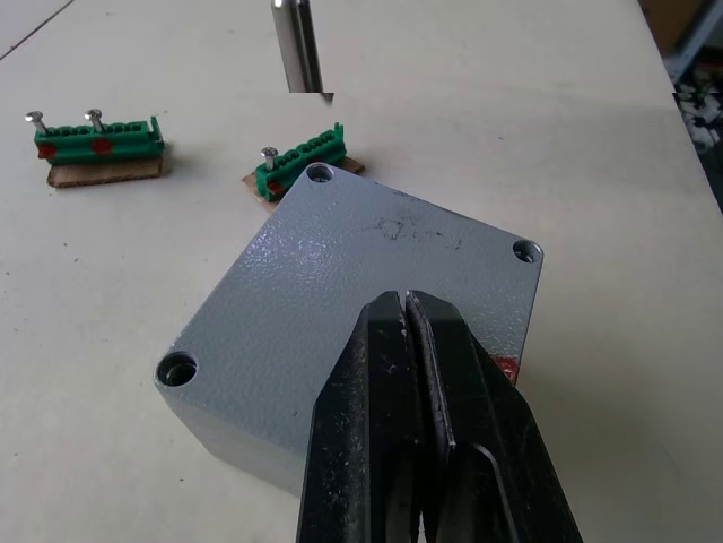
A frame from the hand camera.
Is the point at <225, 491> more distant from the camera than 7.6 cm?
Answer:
yes
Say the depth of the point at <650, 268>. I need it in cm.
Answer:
20.1 cm
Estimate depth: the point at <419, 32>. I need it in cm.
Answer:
30.1 cm
